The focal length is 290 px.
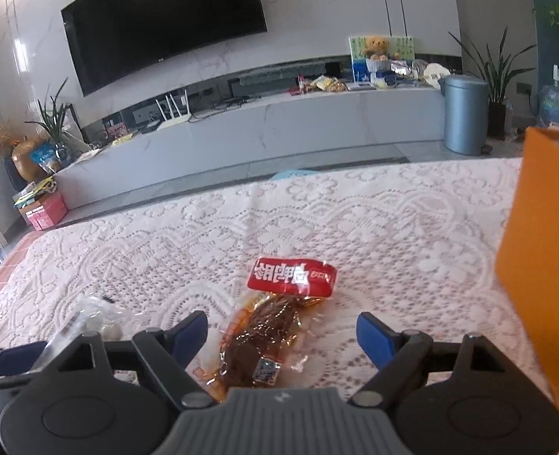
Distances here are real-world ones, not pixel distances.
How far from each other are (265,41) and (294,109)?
1.550ft

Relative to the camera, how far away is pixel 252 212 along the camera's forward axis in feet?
1.03

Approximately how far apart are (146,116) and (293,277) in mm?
1814

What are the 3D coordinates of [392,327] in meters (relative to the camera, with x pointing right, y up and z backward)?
(0.073, -0.063, -0.169)

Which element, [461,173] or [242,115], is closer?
[461,173]

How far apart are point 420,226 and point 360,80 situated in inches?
59.43

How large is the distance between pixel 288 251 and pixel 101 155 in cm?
169.5

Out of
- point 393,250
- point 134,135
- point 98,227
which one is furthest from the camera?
point 134,135

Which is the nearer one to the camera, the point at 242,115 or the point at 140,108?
the point at 242,115

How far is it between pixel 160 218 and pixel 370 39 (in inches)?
61.75

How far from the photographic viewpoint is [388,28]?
1293 mm

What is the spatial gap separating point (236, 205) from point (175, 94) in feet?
5.07

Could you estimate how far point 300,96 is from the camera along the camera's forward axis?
4.508ft

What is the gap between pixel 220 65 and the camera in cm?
145.8

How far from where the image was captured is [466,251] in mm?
206

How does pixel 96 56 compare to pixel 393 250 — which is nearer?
pixel 393 250

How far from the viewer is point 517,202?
144 millimetres

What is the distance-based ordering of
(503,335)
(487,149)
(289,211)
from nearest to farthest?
(503,335)
(289,211)
(487,149)

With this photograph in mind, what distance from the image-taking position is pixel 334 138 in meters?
1.45

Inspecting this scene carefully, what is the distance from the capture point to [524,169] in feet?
0.43

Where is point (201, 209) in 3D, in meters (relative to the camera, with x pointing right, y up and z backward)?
(-0.094, 0.022, -0.345)

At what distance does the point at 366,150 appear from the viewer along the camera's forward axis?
1.42 m

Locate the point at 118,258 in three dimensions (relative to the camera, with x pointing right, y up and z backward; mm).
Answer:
(-184, -32, -297)
